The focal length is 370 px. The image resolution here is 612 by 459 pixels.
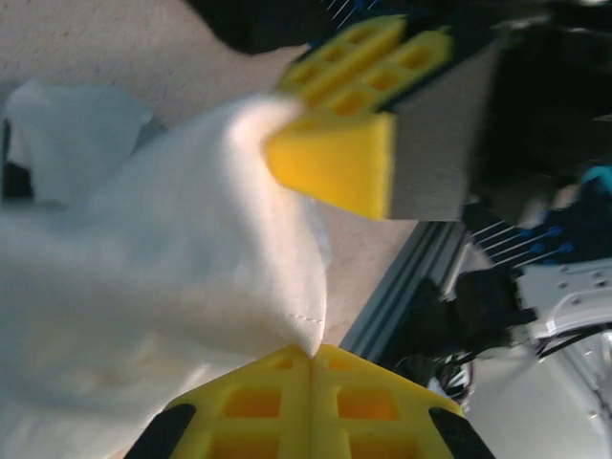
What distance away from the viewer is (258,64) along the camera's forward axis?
53.4 centimetres

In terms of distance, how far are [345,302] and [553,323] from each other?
0.682ft

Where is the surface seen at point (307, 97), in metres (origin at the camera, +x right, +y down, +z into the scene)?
(0.000, -0.042, 0.119)

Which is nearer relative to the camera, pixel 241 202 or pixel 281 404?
pixel 281 404

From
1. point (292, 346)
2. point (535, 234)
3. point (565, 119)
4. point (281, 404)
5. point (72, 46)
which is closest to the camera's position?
point (281, 404)

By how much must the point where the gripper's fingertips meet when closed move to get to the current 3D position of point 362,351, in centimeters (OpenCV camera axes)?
(6.3, 10.4, 32.8)

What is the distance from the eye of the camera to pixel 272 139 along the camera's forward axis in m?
0.111

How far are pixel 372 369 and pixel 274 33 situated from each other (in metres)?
0.534

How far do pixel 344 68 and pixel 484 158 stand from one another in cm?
5.6

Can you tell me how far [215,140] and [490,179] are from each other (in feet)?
0.317

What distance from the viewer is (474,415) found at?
495mm

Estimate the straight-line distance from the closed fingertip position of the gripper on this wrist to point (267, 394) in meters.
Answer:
0.024

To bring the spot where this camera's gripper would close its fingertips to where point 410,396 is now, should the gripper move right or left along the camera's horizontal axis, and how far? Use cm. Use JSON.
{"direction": "right", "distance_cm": 1.8}

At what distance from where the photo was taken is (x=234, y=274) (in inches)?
4.63

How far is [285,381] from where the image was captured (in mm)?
72

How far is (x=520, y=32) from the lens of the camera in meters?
0.102

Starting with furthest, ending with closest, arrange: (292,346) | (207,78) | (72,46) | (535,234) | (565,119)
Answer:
1. (535,234)
2. (207,78)
3. (72,46)
4. (565,119)
5. (292,346)

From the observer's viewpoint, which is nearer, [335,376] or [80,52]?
[335,376]

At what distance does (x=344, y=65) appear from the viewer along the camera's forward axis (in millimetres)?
121

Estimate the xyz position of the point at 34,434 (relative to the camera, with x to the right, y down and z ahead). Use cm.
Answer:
(-15.2, 11.5, 20.6)

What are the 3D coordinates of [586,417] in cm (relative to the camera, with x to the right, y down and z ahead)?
(52.6, 35.3, 69.1)

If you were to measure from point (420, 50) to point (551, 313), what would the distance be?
0.346 m

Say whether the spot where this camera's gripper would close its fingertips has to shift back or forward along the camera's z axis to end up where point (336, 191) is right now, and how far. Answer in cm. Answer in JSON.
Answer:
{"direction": "forward", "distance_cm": 1.9}

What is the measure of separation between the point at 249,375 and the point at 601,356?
43.95 inches

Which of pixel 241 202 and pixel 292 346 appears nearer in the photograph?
pixel 292 346

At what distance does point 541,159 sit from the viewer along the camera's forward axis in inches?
4.61

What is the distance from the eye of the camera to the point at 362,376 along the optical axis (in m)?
0.074
